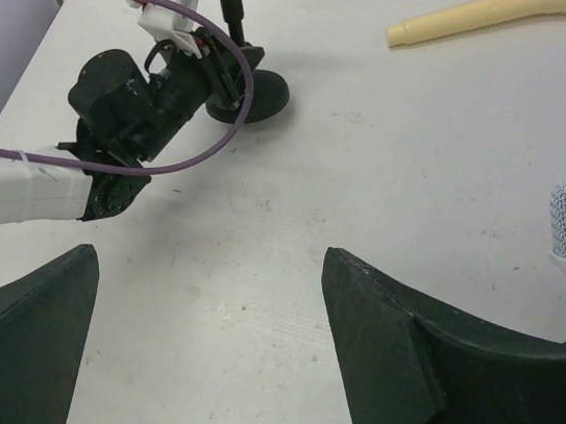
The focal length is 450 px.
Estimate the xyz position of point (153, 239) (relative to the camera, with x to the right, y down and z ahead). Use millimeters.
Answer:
(-169, 35, 574)

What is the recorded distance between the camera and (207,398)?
0.486m

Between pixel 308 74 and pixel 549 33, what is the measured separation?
0.292 metres

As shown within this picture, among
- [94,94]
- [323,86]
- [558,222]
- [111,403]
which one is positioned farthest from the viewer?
[323,86]

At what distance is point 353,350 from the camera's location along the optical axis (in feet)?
0.400

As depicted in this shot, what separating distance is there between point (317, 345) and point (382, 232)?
0.143 metres

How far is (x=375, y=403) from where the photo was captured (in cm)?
10.7

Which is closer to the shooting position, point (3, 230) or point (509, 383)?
point (509, 383)

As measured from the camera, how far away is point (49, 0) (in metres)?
0.838

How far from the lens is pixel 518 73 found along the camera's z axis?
57.6cm

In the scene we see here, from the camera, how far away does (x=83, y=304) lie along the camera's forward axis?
0.417 ft

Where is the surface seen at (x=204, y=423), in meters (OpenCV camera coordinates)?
(-0.083, 0.224, 0.476)

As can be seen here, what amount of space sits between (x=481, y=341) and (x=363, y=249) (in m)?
0.450

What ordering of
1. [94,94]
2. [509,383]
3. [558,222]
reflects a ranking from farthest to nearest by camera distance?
1. [94,94]
2. [558,222]
3. [509,383]

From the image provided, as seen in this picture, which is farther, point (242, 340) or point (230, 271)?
point (230, 271)

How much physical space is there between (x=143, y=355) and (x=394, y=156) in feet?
1.241

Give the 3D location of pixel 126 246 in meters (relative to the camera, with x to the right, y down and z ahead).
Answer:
(-0.207, 0.046, 0.578)

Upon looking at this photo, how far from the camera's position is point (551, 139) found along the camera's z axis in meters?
0.537

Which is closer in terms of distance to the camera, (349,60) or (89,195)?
(89,195)

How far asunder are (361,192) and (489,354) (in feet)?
1.611

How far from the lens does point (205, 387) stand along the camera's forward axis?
0.490 meters

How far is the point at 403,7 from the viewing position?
0.649 m

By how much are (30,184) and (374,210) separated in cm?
36.6
